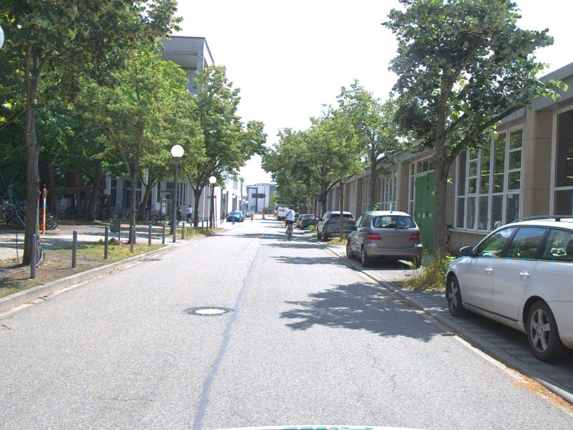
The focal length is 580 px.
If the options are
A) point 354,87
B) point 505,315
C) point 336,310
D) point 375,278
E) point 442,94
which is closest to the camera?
point 505,315

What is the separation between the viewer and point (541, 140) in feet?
48.1

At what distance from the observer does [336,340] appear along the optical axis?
6.83 metres

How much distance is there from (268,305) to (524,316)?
407 cm

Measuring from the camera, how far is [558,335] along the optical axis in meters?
5.87

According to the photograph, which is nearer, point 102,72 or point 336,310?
point 336,310

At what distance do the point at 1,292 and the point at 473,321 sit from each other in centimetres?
702

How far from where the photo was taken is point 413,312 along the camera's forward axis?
908cm

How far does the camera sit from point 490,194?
61.4 ft

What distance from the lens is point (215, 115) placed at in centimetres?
3645

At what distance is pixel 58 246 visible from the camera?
1812 centimetres

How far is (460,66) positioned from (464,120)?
5.03 ft

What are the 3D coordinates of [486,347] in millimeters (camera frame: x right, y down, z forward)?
(2370, 1494, 6802)

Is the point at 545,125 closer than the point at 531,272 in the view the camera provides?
No

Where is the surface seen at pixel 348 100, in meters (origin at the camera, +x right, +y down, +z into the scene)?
(2.40, -4.21, 22.32)

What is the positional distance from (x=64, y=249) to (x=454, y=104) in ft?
36.7

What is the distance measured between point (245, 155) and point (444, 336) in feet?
117

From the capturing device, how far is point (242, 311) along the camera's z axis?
8.66 m

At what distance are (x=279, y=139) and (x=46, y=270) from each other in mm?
26726

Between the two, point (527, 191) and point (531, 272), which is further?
point (527, 191)

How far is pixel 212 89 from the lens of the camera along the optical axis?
1529 inches

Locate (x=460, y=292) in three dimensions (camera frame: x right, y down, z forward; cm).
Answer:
(261, 110, 862)

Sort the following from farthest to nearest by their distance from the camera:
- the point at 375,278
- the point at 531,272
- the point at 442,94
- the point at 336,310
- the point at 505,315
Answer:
the point at 375,278 > the point at 442,94 > the point at 336,310 > the point at 505,315 > the point at 531,272
